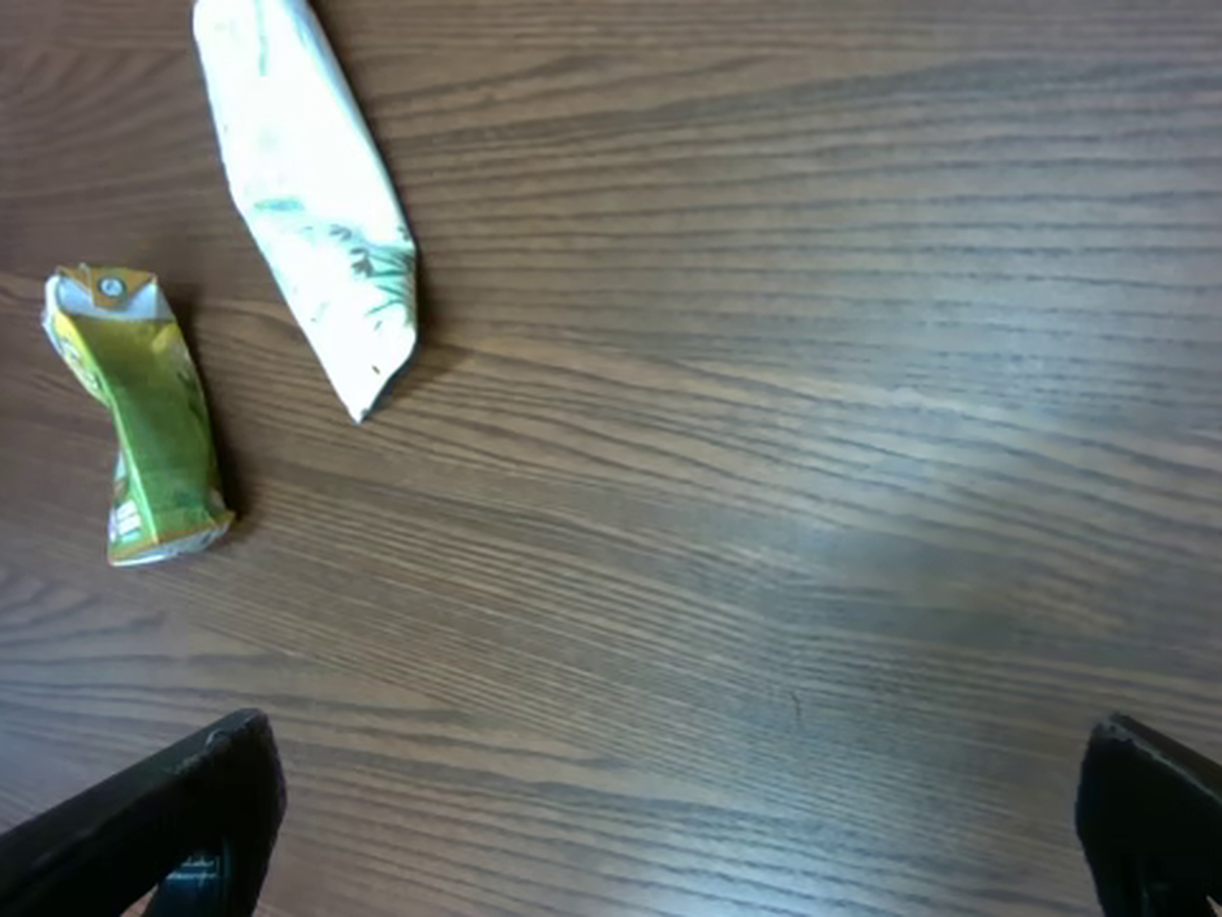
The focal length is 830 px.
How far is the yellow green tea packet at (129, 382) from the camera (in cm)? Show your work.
Real size ≈ 13.4 cm
Edges: (98, 267), (177, 555)
Apparent size = sqrt((177 - 98)^2 + (555 - 267)^2) = 299 px
Distance = focal length * real size / apparent size = 830 * 13.4 / 299 = 37.2 cm
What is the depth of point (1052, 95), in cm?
28.3
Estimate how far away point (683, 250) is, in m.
0.327
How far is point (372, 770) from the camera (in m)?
0.376
